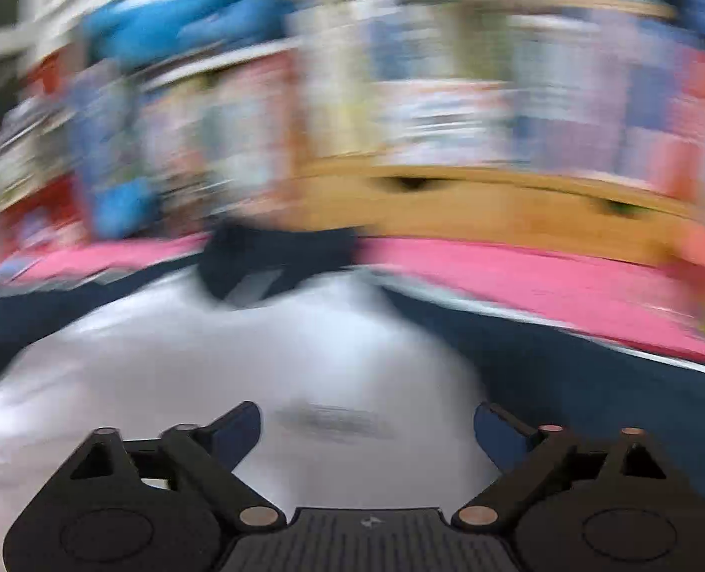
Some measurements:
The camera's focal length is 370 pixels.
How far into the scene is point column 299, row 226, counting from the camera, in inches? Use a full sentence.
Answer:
From the lens, point column 299, row 226 is about 16.3 inches away.
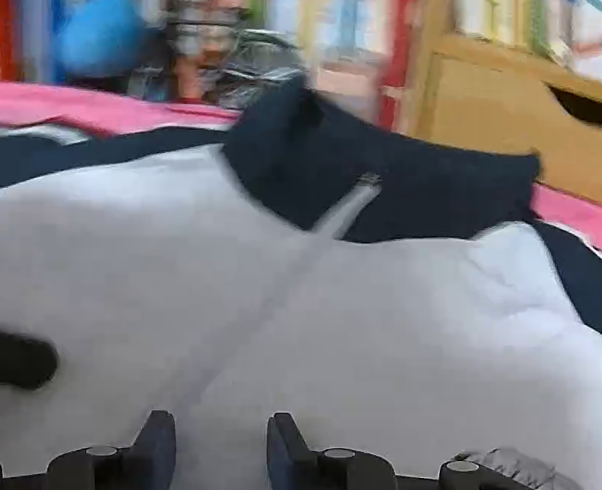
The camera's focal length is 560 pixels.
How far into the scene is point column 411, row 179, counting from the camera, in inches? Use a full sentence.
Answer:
From the lens, point column 411, row 179 is about 11.6 inches away.
